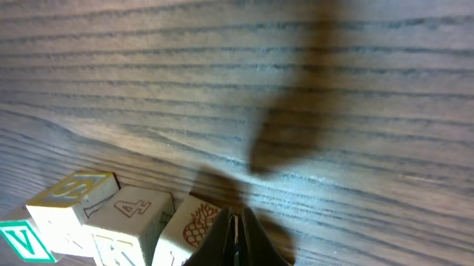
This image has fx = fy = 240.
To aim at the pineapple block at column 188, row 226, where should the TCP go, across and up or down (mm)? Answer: Needs 20 mm left and 12 mm down to point at the pineapple block at column 188, row 226.
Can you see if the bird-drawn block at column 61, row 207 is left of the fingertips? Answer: yes
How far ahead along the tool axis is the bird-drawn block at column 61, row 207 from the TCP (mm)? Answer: Approx. 11 mm.
